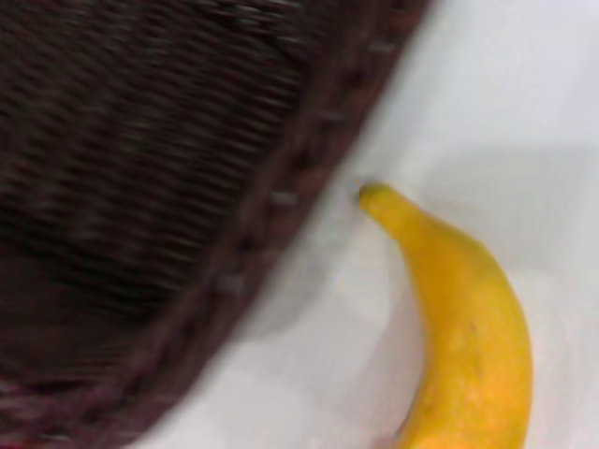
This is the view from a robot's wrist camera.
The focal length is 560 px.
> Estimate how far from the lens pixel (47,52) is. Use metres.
0.240 m
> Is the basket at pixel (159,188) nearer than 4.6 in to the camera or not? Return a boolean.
False
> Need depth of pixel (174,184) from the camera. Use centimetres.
22.4 cm
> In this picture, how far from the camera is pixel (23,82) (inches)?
9.3 in
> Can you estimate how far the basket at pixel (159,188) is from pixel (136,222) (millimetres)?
16 mm
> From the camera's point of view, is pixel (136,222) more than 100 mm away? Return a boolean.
True
